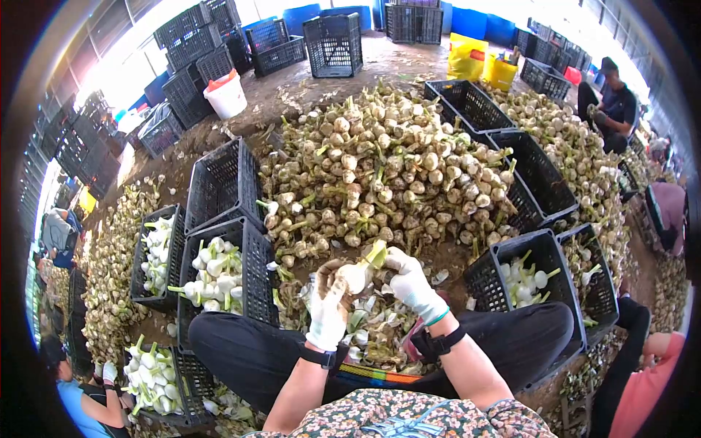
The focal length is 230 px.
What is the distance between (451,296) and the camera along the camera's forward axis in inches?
27.15

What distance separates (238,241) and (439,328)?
71.6cm

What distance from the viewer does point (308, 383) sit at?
0.305m

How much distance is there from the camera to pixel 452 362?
306mm

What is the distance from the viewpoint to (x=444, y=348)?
32.2 centimetres

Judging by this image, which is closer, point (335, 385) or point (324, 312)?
point (324, 312)

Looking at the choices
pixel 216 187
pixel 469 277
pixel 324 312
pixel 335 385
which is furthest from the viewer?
pixel 216 187

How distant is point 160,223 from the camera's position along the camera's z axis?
74.1 cm

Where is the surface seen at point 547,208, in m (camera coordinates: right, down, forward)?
(0.852, -0.092, 0.753)

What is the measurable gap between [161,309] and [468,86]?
198.5 cm

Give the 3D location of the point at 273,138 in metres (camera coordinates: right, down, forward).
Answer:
(-0.438, -0.460, 1.018)

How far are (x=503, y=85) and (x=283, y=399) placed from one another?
6.373ft

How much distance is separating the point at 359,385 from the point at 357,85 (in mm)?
1449

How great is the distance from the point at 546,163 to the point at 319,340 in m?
1.118

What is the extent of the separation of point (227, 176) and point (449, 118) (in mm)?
1149

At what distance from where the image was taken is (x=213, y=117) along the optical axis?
1202mm

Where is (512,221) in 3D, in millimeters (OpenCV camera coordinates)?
(628, -33, 769)

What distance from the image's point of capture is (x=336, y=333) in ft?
1.200

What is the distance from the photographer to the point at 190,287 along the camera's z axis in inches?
22.45

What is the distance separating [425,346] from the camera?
1.171ft

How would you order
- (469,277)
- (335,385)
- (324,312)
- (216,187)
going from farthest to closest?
(216,187), (469,277), (335,385), (324,312)
